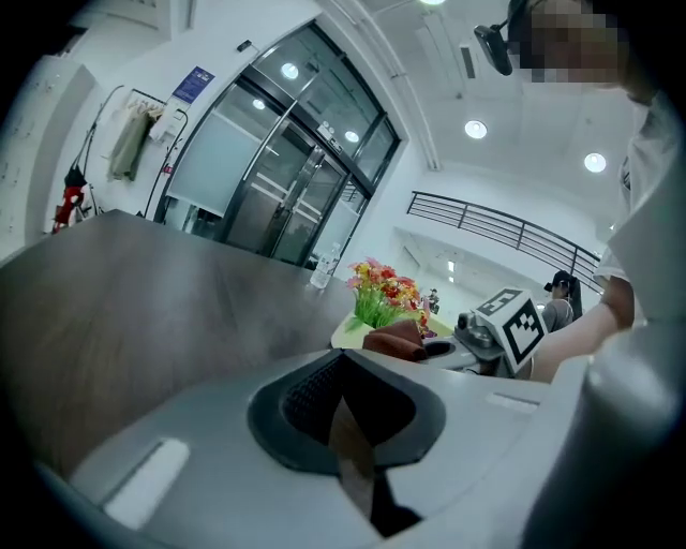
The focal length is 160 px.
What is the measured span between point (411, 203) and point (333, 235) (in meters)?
2.809

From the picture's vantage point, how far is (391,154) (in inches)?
144.78

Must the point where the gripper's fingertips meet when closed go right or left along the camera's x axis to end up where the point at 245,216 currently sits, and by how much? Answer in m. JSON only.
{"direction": "left", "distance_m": 1.511}

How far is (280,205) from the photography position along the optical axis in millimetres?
2503

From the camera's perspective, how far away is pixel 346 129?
2.681 metres

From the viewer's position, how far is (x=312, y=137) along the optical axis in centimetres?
227.8

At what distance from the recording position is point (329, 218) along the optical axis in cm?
329.8

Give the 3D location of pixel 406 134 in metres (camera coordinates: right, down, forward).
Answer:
(1.684, -3.677, 3.361)

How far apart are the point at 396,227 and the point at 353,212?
5.191 feet

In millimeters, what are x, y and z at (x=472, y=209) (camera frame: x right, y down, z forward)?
(3372, -1660, 3428)

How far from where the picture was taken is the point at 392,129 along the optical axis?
3.361 metres

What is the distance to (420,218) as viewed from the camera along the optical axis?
420.6 centimetres

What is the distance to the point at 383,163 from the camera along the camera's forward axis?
3.710 meters

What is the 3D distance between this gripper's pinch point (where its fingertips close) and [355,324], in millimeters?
182

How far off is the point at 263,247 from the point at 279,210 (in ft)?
2.236

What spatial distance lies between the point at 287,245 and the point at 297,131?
78.09 inches

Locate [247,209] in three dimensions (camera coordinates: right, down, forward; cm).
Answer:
(-147.5, -97.3, 218.3)

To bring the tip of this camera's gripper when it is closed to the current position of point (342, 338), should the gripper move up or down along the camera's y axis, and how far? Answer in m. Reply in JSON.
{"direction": "down", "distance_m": 0.069}

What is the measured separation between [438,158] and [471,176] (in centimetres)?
114.1

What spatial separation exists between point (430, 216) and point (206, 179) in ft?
16.272

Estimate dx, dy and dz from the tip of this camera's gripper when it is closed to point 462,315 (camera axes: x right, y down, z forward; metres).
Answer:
(0.153, 0.005, 0.076)

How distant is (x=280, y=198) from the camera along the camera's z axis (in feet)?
8.085

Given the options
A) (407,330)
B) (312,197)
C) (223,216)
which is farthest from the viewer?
(312,197)

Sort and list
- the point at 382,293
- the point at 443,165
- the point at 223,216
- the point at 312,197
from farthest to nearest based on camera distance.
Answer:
1. the point at 443,165
2. the point at 312,197
3. the point at 223,216
4. the point at 382,293

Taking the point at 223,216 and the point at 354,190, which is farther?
the point at 354,190

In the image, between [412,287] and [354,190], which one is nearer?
[412,287]

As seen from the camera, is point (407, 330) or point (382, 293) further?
point (382, 293)
